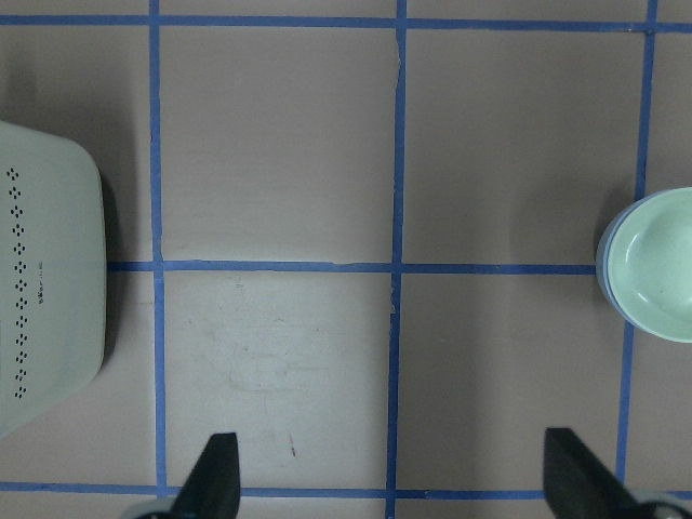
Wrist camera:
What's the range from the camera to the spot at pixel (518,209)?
about 502 millimeters

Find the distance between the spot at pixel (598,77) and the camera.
about 490 millimeters

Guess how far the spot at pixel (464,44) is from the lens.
about 487 millimeters

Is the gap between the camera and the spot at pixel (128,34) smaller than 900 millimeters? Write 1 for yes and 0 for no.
1

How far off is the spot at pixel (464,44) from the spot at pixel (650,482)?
about 492 millimeters

